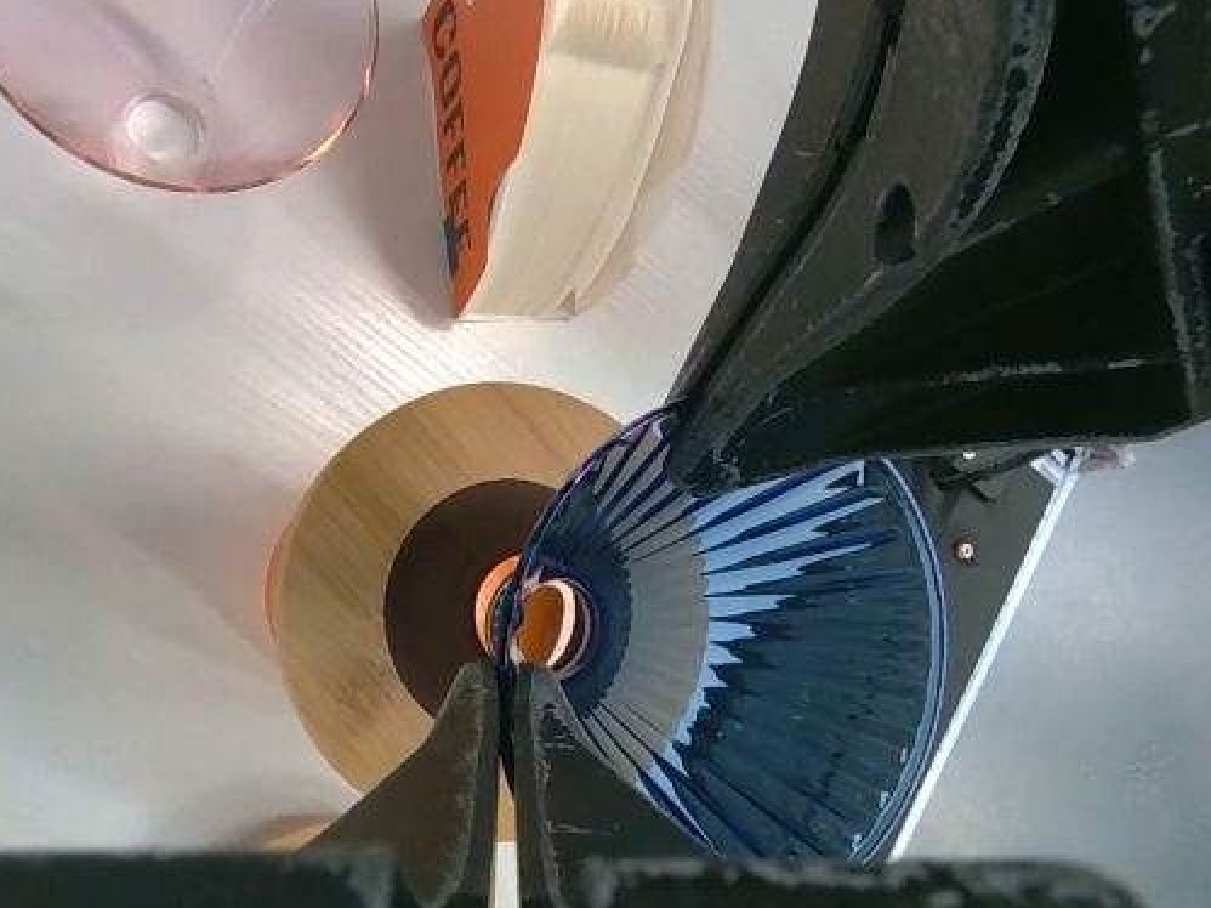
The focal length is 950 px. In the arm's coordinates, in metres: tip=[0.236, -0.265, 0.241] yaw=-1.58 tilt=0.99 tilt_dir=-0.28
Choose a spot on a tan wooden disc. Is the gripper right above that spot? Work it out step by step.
Tan wooden disc: pixel (348, 569)
Where the gripper would land: (374, 664)
Offset right in the picture: about -0.007 m
Offset up in the picture: about 0.024 m
Picture right, in the arm's axes = (cos(yaw), sin(yaw)) = (cos(-1.58), sin(-1.58)) = (-0.009, -1.000)
Picture up, in the arm's axes = (-sin(yaw), cos(yaw)) = (1.000, -0.009)
Move = offset right * picture right + offset up * picture up = -0.007 * (-0.009, -1.000) + 0.024 * (1.000, -0.009) = (0.024, 0.007) m
Target = tip + move = (0.236, -0.265) + (0.024, 0.007) = (0.260, -0.258) m
Distance to move = sqrt(0.024^2 + 0.007^2) = 0.025 m
Lined up (within 0.02 m)? 0.025 >= 0.02, so no
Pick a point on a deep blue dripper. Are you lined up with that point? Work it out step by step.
Deep blue dripper: pixel (782, 642)
Where the gripper would land: (374, 664)
Offset right in the picture: about 0.066 m
Offset up in the picture: about 0.006 m
Picture right, in the arm's axes = (cos(yaw), sin(yaw)) = (cos(-1.58), sin(-1.58)) = (-0.009, -1.000)
Picture up, in the arm's axes = (-sin(yaw), cos(yaw)) = (1.000, -0.009)
Move = offset right * picture right + offset up * picture up = 0.066 * (-0.009, -1.000) + 0.006 * (1.000, -0.009) = (0.005, -0.066) m
Target = tip + move = (0.236, -0.265) + (0.005, -0.066) = (0.241, -0.331) m
Distance to move = sqrt(0.005^2 + (-0.066)^2) = 0.066 m
Lined up (within 0.02 m)? 0.066 >= 0.02, so no
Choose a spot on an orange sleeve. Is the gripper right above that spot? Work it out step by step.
Orange sleeve: pixel (469, 129)
Where the gripper would land: (374, 664)
Offset right in the picture: about 0.056 m
Offset up in the picture: about 0.194 m
Picture right, in the arm's axes = (cos(yaw), sin(yaw)) = (cos(-1.58), sin(-1.58)) = (-0.009, -1.000)
Picture up, in the arm's axes = (-sin(yaw), cos(yaw)) = (1.000, -0.009)
Move = offset right * picture right + offset up * picture up = 0.056 * (-0.009, -1.000) + 0.194 * (1.000, -0.009) = (0.193, -0.058) m
Target = tip + move = (0.236, -0.265) + (0.193, -0.058) = (0.429, -0.323) m
Distance to move = sqrt(0.193^2 + (-0.058)^2) = 0.202 m
Lined up (within 0.02 m)? 0.202 >= 0.02, so no
